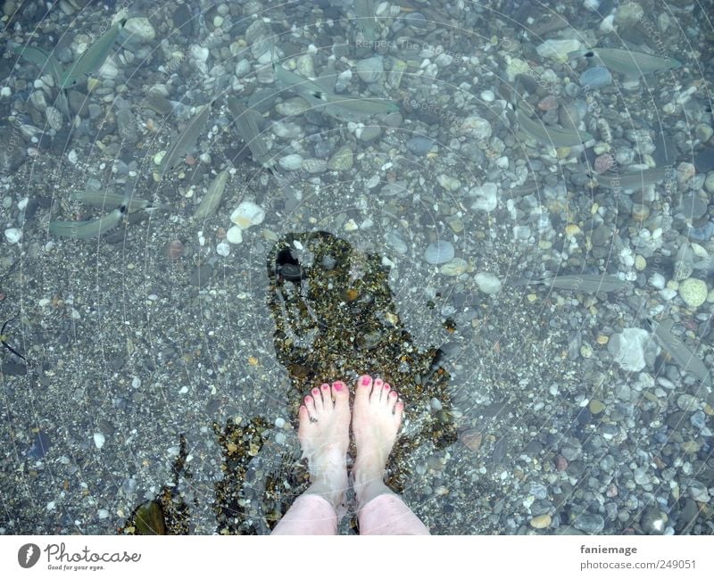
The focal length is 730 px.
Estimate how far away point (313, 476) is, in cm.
146.0
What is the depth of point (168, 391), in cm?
144.8
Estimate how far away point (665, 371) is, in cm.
145.9
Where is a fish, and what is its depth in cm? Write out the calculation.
Position in the image: (332, 99)
Edges: (276, 76), (398, 110)
Size in pixels = sqrt((398 - 276)^2 + (110 - 76)^2) = 127 px
Actual size ≈ 26.0 cm
Depth = focal length * actual size / size in pixels = 730 * 26.0 / 127 = 149.4 cm
